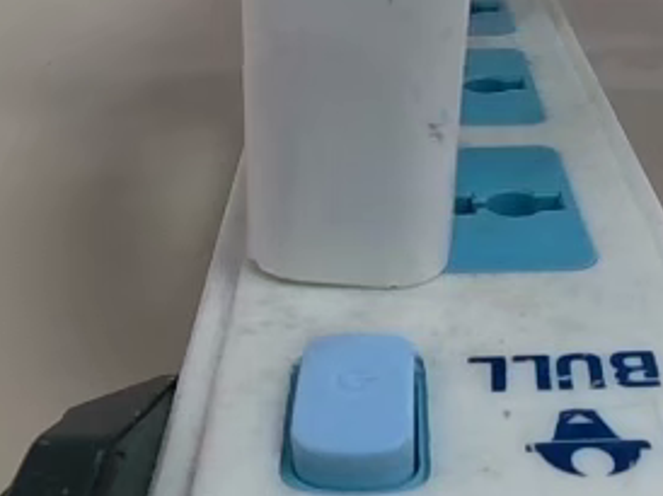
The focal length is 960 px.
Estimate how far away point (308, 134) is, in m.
0.096
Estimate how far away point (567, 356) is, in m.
0.095
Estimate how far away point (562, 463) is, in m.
0.084
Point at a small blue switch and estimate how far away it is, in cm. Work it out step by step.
Pixel: (352, 439)
Endpoints: (291, 412), (417, 412)
Apparent span = 417 - 291 = 126 px
Physical span ≈ 1.1 cm
Distance = focal length * physical span / apparent span = 960 * 1.1 / 126 = 8.4 cm
